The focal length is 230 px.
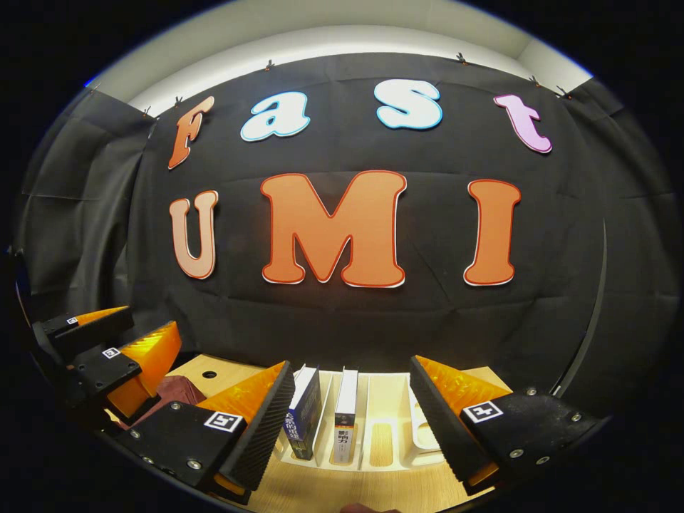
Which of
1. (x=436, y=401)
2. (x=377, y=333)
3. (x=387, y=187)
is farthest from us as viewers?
(x=377, y=333)

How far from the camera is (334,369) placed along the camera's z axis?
631 mm

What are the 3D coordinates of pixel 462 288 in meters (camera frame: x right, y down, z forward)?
(0.303, 0.088, 0.521)

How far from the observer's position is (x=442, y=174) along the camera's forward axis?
1.616 feet

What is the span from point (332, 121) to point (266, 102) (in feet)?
0.936

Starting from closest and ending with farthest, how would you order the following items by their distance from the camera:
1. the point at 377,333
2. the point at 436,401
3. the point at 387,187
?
the point at 436,401 < the point at 387,187 < the point at 377,333

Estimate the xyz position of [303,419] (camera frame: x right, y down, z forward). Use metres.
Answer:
(-0.061, 0.297, 0.283)

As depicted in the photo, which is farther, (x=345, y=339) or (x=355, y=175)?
(x=345, y=339)

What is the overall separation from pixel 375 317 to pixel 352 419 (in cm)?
33.9

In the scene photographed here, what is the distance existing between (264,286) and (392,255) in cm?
34.4

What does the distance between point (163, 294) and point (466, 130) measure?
121.3 cm

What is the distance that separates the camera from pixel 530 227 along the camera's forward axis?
1.561ft

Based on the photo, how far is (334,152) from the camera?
0.530 m

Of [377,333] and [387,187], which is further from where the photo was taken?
[377,333]

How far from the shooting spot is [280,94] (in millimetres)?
573

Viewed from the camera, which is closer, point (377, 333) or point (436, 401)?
point (436, 401)

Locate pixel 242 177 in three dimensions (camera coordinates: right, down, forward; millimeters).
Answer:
(-277, -255, 575)

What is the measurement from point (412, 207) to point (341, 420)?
0.493 meters

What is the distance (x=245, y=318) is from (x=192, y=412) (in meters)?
0.630

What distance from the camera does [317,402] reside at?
380mm

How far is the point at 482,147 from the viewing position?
0.474 metres

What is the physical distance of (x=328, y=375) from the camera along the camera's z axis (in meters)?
0.444

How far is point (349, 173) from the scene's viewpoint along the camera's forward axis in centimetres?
52.1
